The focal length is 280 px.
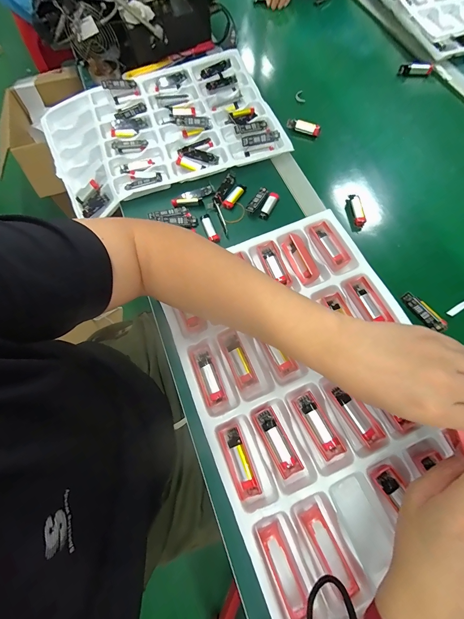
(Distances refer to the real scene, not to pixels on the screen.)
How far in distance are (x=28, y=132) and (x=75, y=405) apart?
164.4cm

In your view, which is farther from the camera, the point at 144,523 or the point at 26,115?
the point at 26,115

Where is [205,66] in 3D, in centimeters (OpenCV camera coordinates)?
(-5.7, -53.0, 61.9)

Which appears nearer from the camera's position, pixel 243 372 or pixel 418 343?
pixel 418 343

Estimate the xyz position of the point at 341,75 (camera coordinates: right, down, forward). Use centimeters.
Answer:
(39.8, -85.1, 103.0)

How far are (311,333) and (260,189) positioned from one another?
14.05 inches

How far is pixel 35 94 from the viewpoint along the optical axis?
1.265m

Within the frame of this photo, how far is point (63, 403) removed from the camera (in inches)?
9.18

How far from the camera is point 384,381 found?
23.0 cm

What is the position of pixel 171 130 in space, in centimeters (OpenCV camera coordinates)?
(-12.3, -36.3, 57.5)

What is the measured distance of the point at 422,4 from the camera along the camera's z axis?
2.225ft

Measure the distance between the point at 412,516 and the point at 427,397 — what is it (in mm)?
114

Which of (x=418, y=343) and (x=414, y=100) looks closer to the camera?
(x=418, y=343)

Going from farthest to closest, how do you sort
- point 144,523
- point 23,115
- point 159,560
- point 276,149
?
point 23,115, point 276,149, point 159,560, point 144,523

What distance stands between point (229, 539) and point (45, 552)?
0.698 feet

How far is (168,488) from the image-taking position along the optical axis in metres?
0.450

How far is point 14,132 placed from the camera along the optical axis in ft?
4.340

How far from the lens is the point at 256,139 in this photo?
1.749 feet

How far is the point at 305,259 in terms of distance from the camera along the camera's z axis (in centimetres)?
44.2

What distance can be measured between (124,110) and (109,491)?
2.221 feet

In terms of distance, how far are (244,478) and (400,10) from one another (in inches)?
42.93

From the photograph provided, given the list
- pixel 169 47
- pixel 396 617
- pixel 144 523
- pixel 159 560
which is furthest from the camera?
pixel 169 47

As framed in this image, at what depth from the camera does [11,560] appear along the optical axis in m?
0.179
